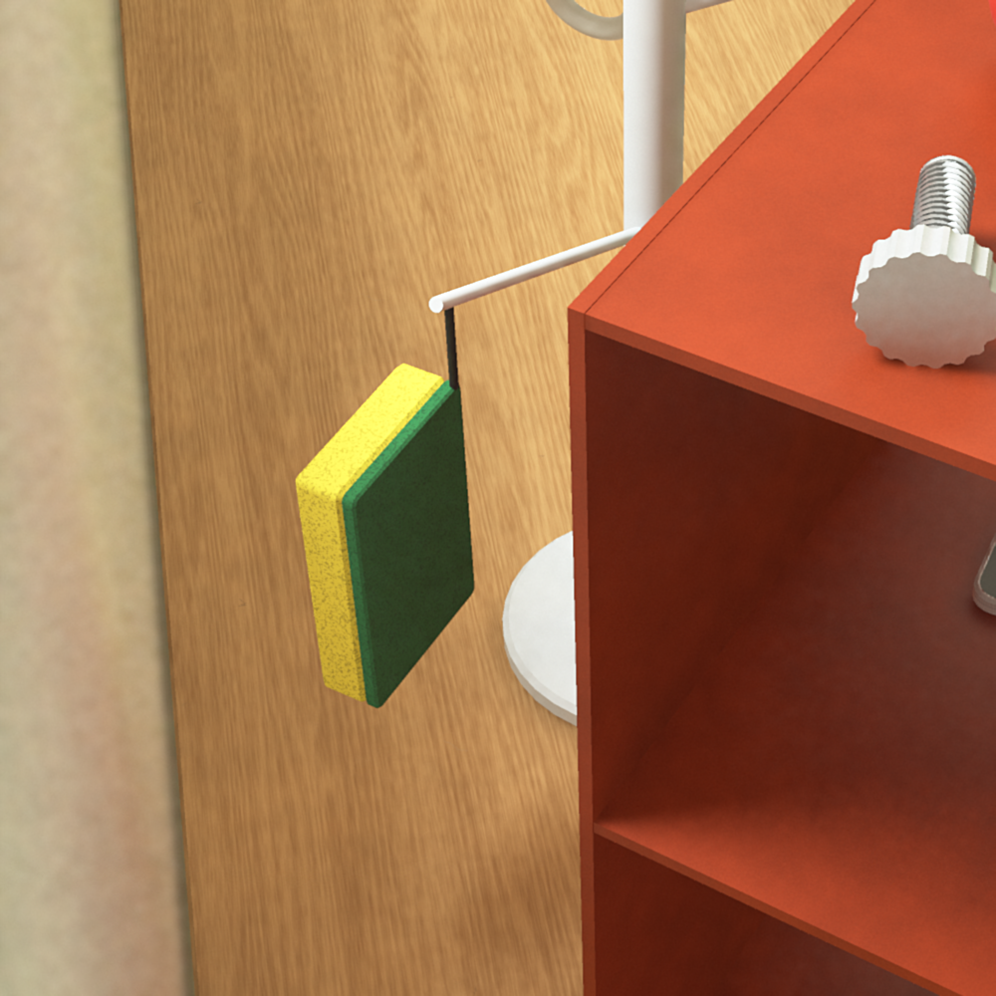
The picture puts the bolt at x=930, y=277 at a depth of 60.2 cm.
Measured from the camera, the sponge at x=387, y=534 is 87.3 cm away.
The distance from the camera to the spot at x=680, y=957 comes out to 94.6 cm.
